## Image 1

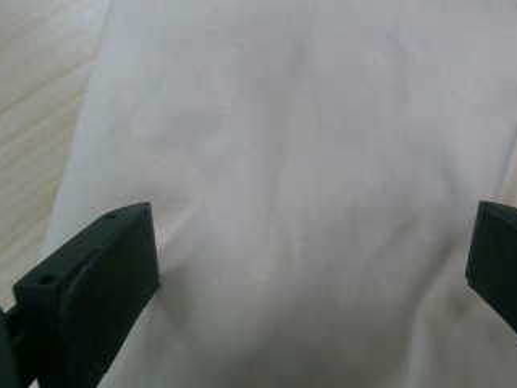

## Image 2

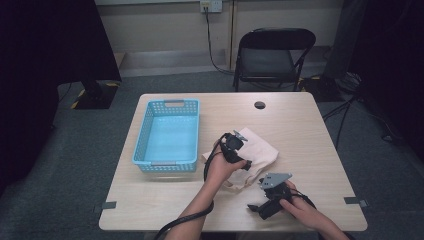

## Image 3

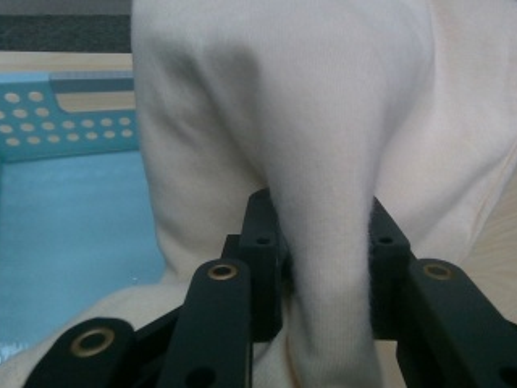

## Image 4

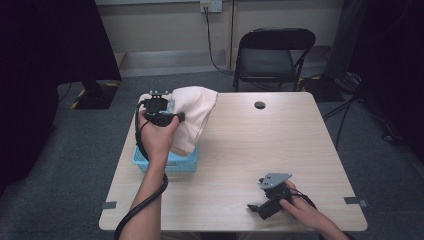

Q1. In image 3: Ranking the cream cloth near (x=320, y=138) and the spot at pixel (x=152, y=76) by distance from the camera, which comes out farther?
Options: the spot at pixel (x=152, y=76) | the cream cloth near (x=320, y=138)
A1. the spot at pixel (x=152, y=76)

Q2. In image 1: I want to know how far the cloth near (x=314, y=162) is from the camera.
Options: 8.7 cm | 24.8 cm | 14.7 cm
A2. 14.7 cm

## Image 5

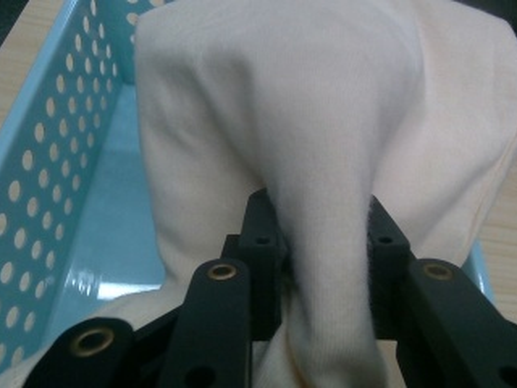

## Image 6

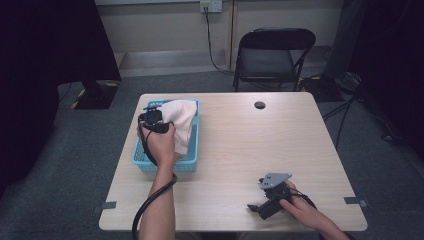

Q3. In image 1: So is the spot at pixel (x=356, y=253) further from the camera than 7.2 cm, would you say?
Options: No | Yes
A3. Yes

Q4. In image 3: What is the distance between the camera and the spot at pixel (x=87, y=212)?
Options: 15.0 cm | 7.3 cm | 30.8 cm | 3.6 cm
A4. 30.8 cm

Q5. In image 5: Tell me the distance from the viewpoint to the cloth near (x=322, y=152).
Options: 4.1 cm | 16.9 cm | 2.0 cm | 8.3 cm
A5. 8.3 cm

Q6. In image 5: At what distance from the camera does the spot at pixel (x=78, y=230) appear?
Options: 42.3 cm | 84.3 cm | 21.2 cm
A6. 21.2 cm

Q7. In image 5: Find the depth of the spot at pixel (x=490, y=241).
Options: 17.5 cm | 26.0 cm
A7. 26.0 cm

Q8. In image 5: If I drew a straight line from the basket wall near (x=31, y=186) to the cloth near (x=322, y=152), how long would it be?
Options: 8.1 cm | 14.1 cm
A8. 14.1 cm

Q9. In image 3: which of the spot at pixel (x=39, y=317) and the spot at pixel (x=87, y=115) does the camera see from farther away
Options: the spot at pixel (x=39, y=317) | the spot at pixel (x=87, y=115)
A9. the spot at pixel (x=87, y=115)

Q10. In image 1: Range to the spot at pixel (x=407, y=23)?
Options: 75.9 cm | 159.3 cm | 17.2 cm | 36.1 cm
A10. 17.2 cm

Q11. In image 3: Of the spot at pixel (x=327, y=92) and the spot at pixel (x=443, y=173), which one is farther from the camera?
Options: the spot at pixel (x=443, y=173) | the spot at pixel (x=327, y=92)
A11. the spot at pixel (x=443, y=173)

